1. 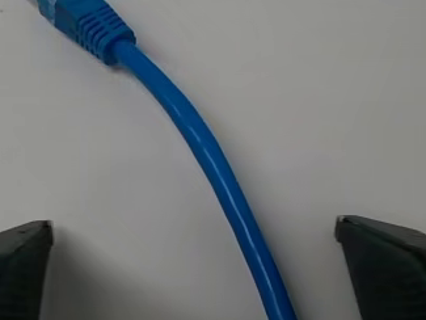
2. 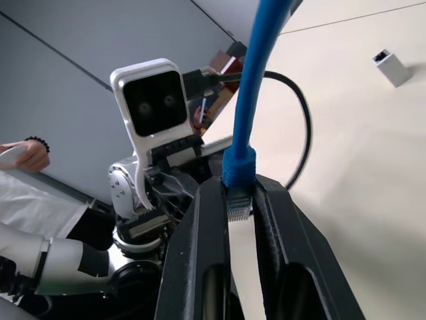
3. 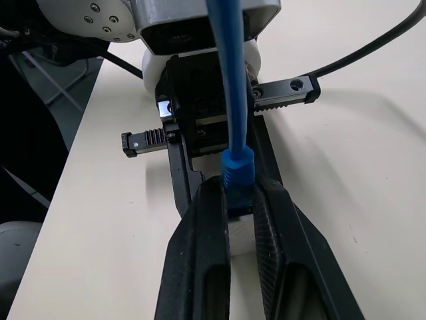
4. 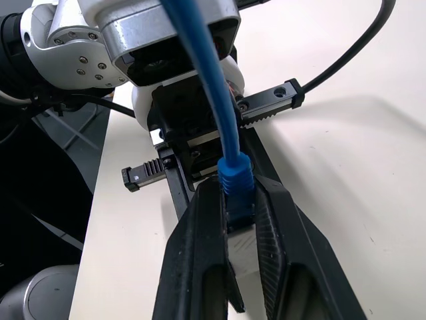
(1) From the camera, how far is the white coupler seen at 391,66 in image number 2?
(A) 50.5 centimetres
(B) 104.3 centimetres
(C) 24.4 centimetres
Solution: C
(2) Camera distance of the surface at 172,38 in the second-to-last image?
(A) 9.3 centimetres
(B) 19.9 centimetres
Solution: A
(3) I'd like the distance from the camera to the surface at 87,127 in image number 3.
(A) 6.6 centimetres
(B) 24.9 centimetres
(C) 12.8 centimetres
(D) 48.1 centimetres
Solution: B
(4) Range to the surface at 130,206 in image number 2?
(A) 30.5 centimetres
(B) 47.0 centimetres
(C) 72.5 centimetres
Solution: A
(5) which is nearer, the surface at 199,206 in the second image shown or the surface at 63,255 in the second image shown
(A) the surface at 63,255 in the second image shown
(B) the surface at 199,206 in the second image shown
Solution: B
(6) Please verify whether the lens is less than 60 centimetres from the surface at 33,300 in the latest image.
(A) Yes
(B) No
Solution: A
